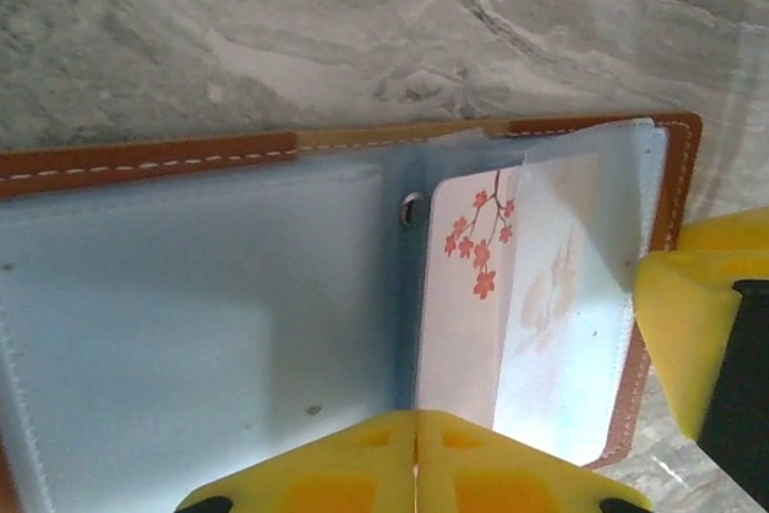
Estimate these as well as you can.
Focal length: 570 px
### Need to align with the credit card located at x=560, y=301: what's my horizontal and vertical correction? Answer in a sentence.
Translate 3.2 cm right and 0.4 cm up.

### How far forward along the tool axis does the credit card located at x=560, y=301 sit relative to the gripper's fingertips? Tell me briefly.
Approx. 3.7 cm.

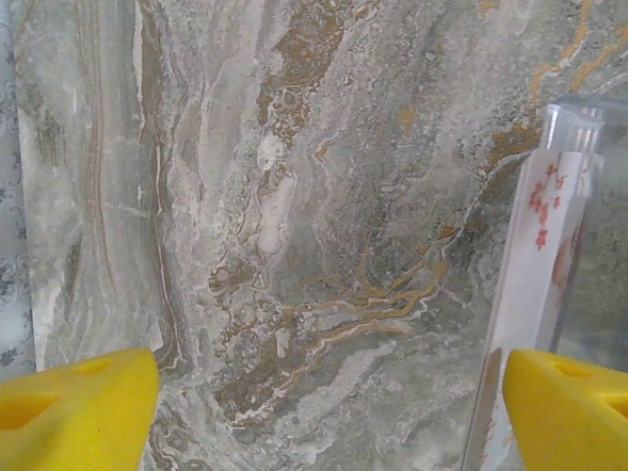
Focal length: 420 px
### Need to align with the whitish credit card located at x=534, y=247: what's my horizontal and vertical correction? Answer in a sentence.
Translate 4.5 cm right and 2.6 cm up.

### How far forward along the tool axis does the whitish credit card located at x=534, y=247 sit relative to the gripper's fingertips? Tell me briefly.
Approx. 1.2 cm.

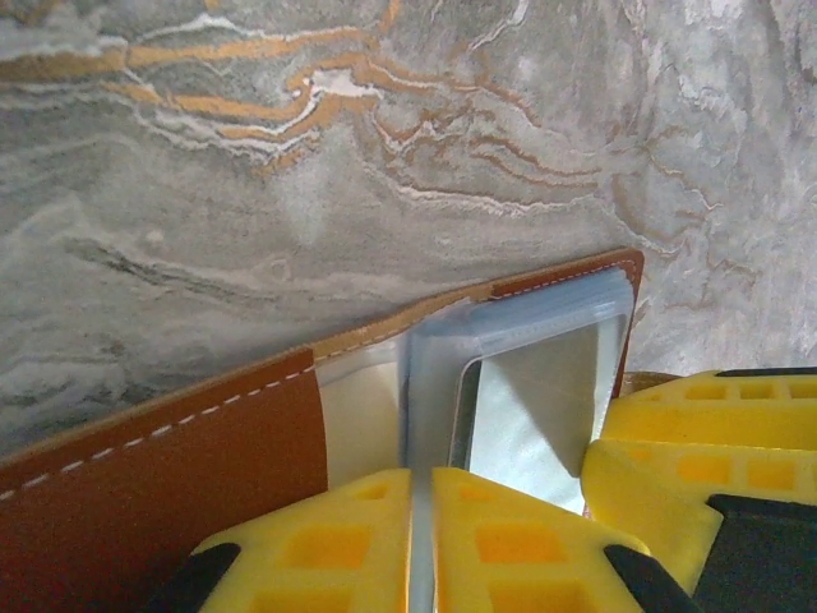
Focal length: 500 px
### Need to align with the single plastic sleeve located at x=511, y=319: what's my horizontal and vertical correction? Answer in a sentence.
Translate 1.7 cm right and 2.8 cm up.

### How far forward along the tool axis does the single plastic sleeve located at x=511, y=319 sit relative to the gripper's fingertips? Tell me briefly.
Approx. 1.8 cm.

